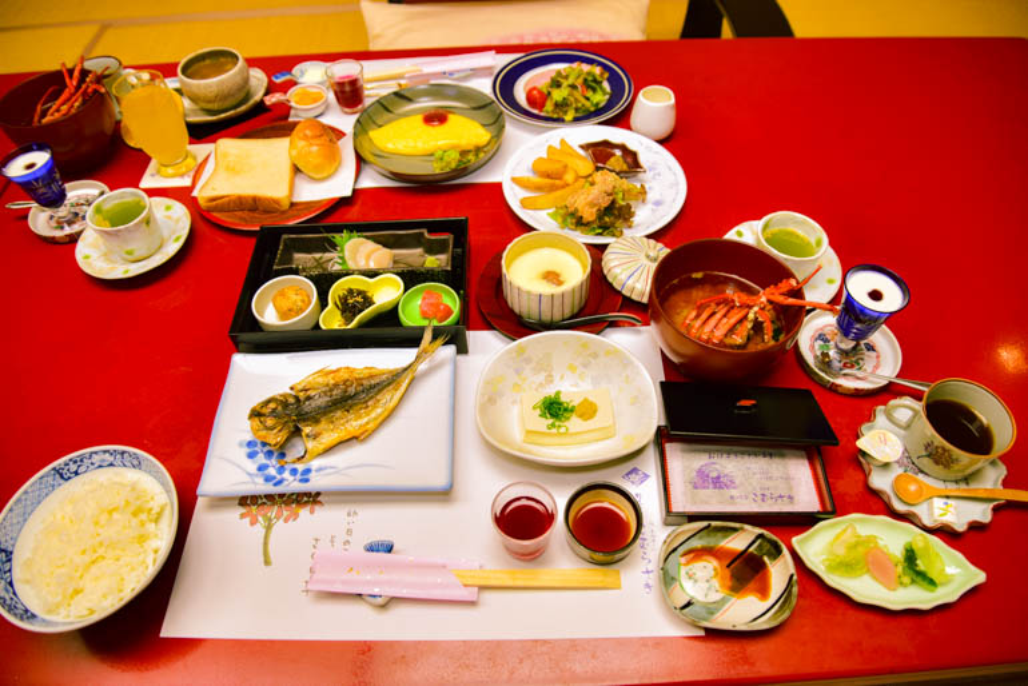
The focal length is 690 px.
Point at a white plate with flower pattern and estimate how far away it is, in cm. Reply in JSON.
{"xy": [565, 375], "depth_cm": 60.7}
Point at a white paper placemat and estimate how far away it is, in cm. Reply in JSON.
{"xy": [429, 525], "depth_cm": 52.5}
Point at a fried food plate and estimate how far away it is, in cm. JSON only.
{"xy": [650, 178], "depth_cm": 76.3}
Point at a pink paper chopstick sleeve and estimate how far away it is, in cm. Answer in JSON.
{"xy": [389, 575], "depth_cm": 49.3}
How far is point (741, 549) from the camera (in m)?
0.50
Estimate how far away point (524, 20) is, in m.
1.08
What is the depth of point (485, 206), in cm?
76.0
